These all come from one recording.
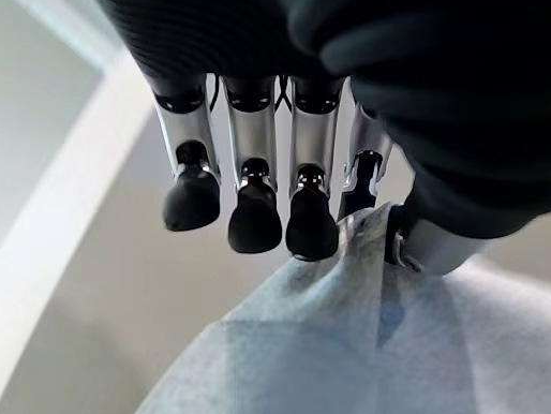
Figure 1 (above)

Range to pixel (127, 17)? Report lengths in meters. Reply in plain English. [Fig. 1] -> I'd estimate 0.076 meters.
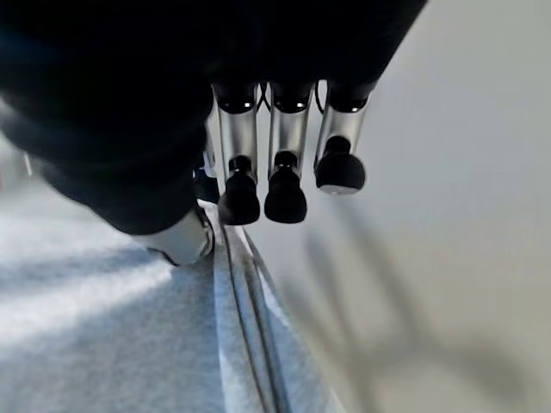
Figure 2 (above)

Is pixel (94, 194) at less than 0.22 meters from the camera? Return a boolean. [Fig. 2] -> True
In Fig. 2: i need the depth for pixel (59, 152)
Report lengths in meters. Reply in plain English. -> I'd estimate 0.075 meters.
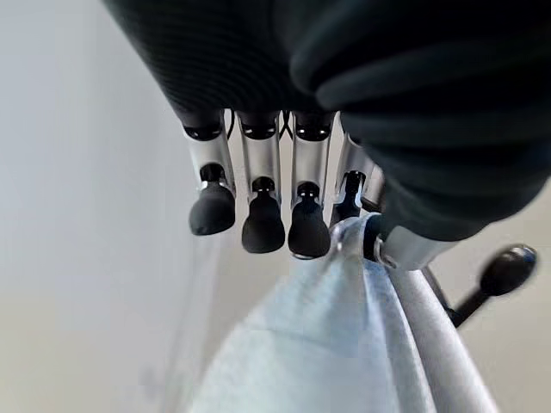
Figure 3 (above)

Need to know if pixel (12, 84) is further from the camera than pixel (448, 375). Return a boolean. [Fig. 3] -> True
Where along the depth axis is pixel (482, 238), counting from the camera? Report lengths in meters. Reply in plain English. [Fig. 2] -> Roughly 0.330 meters.
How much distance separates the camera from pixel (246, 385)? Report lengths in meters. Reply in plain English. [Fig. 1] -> It's 0.102 meters away.
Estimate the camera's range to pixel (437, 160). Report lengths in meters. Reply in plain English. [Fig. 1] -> Depth: 0.068 meters.
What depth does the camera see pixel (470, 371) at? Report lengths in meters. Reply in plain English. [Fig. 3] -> Roughly 0.134 meters.
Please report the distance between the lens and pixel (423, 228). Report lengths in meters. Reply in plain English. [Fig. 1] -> The camera is 0.104 meters from pixel (423, 228).
